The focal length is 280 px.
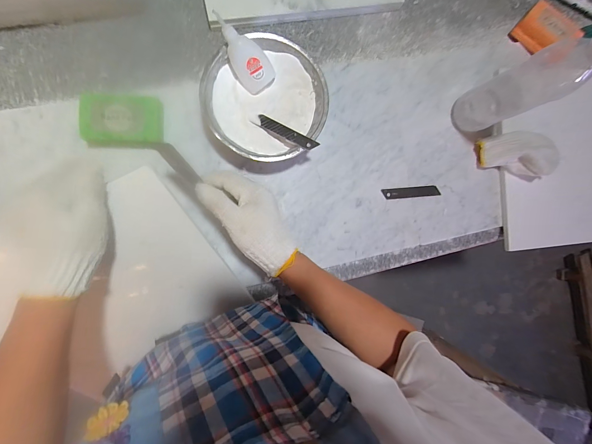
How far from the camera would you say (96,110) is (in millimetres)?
360

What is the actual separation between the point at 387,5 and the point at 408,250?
0.395 meters

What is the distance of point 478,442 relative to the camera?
0.602 feet

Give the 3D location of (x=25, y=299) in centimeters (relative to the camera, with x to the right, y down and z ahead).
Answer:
(-24.1, 6.9, 25.2)

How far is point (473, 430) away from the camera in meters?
0.193

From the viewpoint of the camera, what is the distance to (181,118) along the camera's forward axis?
1.322 ft

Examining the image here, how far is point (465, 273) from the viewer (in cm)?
133.6

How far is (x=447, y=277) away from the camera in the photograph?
4.341ft

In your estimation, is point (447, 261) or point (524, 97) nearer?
point (524, 97)

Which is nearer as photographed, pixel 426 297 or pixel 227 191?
pixel 227 191

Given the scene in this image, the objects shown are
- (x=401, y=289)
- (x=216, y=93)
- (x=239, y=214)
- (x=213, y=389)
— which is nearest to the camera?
(x=213, y=389)

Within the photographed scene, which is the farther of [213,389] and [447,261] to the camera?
[447,261]

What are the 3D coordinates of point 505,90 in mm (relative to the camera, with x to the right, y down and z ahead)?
(293, -184, 394)

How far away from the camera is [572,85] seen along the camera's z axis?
330 mm

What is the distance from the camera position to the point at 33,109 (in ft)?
1.239

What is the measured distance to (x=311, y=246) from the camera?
0.434m

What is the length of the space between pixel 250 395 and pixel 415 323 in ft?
3.326

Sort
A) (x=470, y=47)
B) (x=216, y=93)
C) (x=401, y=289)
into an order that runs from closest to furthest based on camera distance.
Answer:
(x=216, y=93), (x=470, y=47), (x=401, y=289)

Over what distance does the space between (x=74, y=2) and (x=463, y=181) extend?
0.620 meters

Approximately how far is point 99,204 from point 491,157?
551mm

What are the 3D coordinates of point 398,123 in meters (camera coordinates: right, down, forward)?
(0.165, -0.158, 0.455)

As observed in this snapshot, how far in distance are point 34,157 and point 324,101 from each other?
39.7 centimetres

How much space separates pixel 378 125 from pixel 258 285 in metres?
0.313
